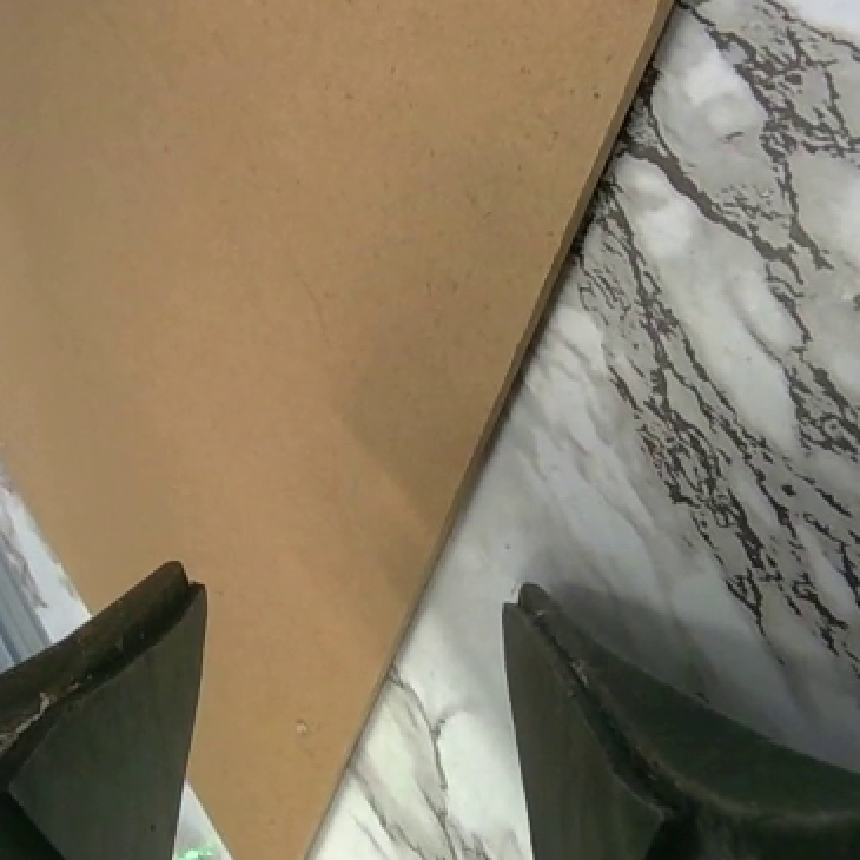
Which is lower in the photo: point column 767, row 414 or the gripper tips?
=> The gripper tips.
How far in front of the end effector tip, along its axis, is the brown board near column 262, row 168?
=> ~8.3 cm.
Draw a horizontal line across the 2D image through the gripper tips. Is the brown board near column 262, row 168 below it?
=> No.
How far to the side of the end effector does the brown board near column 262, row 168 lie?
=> Left by 1.8 cm.
